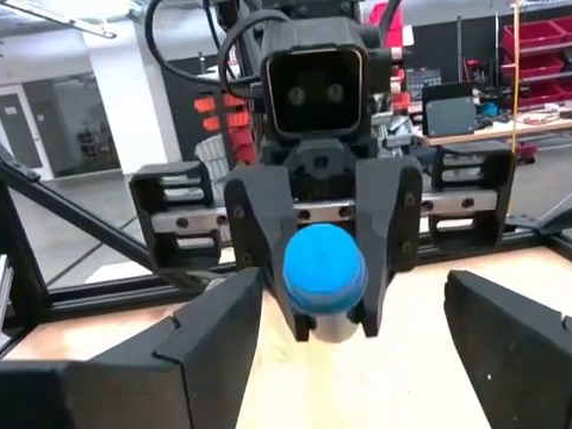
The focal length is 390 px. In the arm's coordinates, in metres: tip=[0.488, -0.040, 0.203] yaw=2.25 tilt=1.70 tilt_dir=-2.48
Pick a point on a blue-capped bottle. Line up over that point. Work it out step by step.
Blue-capped bottle: at (340, 285)
Going straight down, the gripper lands at: (356, 322)
Offset right in the image ≈ -0.003 m
Offset up in the image ≈ -0.023 m (measured in the arm's xy plane; from this camera angle, the point appears above the landing spot)
Image right, in the arm's axes = (cos(yaw), sin(yaw)) = (cos(2.25), sin(2.25)) = (-0.628, 0.778)
Image up, in the arm's axes = (-sin(yaw), cos(yaw)) = (-0.778, -0.628)
Move = offset right × image right + offset up × image up = -0.003 × (-0.628, 0.778) + (-0.023) × (-0.778, -0.628) = (0.020, 0.012) m
New position = tip + move = (0.488, -0.040) + (0.020, 0.012) = (0.508, -0.028) m
Length of the move = √(0.020² + 0.012²) = 0.023 m
Lined up before moving (within 0.02 m)? 0.023 ≥ 0.02, so no
